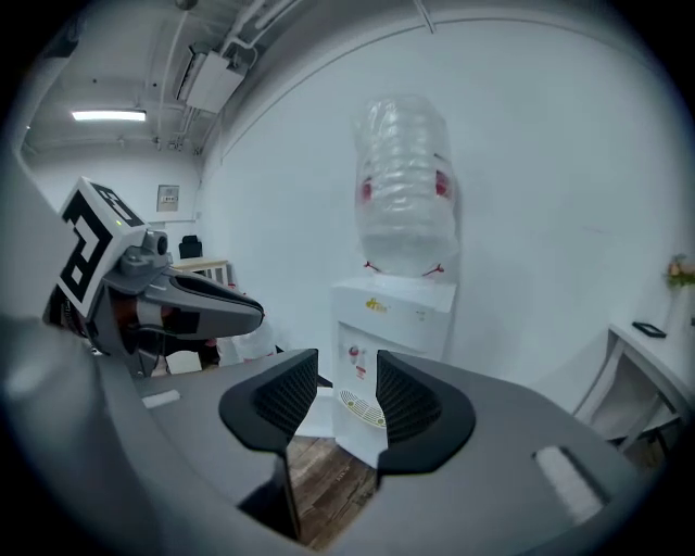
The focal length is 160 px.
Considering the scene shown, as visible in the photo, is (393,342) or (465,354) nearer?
(393,342)

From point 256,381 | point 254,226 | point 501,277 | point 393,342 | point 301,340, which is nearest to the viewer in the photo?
point 256,381

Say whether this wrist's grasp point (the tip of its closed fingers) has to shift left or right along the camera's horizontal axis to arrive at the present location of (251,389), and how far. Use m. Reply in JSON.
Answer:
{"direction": "left", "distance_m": 0.035}

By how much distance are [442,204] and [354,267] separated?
0.457m

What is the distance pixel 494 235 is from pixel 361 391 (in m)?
0.661

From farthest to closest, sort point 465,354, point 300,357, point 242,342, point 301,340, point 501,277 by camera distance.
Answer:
point 301,340, point 242,342, point 465,354, point 501,277, point 300,357

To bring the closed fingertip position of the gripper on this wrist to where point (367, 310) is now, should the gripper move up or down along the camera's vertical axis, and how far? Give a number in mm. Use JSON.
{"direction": "down", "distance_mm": 32}

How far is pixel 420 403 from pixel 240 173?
1969mm

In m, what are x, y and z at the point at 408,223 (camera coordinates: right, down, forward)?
(0.132, -0.111, 0.343)

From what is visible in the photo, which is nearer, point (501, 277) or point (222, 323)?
point (222, 323)

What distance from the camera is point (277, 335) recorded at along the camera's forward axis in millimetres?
1224

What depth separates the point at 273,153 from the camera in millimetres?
964

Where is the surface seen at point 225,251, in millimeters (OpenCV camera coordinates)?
(-1517, -266, 1725)

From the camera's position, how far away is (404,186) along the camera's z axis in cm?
32.4

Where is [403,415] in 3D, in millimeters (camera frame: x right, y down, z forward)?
(32, 85, 77)

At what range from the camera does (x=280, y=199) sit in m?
0.958

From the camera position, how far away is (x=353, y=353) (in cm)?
46.2

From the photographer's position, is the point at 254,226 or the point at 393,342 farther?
the point at 254,226

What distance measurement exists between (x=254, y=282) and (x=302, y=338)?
2.254 feet

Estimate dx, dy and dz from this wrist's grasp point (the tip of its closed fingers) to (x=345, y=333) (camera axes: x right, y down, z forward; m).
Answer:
(-0.002, 0.122, 0.348)

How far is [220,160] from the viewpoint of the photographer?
169.1 cm

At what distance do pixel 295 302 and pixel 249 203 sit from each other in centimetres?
96.8

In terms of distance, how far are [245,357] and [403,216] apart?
1.116m

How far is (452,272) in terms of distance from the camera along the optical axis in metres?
0.505

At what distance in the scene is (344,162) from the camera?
2.186 feet

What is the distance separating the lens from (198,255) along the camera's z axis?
271.0 centimetres

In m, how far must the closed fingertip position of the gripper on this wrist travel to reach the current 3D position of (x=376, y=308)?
0.259
